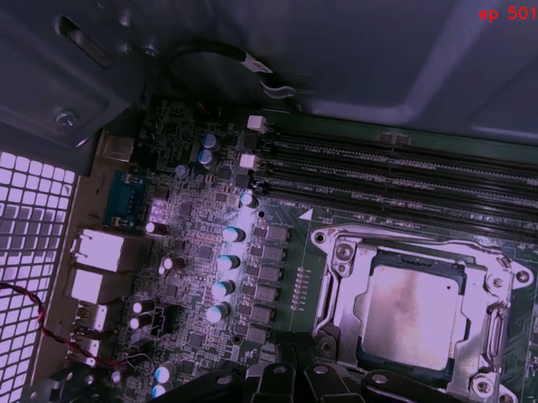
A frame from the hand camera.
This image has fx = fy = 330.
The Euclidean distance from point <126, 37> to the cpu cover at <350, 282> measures 5.6 in.
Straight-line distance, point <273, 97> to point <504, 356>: 6.4 in.
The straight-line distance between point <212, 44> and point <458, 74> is 3.6 in.
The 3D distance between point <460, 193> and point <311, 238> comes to 3.0 in.
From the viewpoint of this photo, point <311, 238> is 6.7 in away.
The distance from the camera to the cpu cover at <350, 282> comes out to 6.3 in.
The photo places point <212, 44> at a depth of 5.1 in.
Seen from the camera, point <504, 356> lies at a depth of 5.9 in.
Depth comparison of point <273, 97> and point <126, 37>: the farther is point <273, 97>.
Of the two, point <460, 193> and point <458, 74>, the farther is point <460, 193>.
